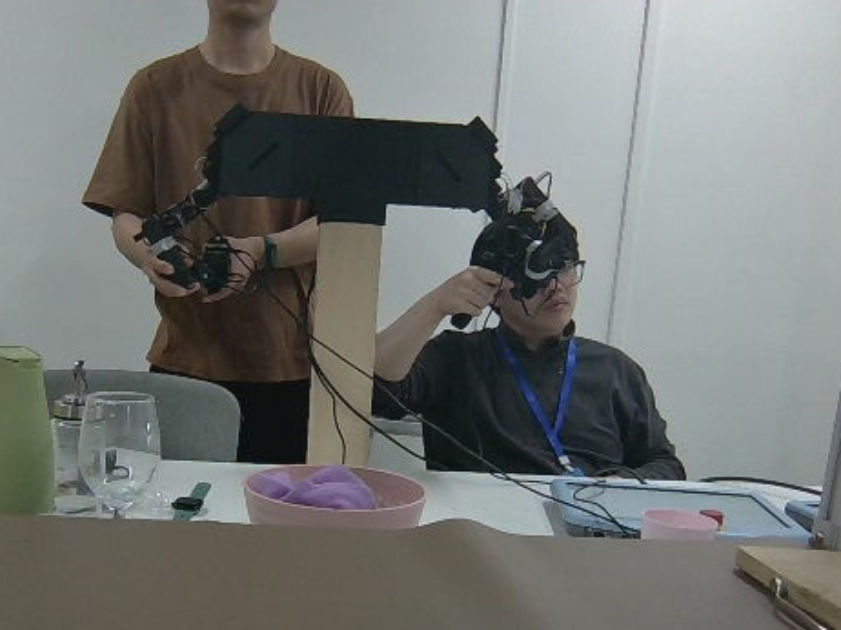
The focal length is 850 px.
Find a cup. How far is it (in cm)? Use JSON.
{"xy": [676, 525], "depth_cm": 92.2}
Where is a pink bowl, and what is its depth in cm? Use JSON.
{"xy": [388, 488], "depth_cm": 96.3}
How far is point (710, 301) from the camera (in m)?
2.623
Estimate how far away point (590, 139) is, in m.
2.510
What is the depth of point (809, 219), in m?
2.587
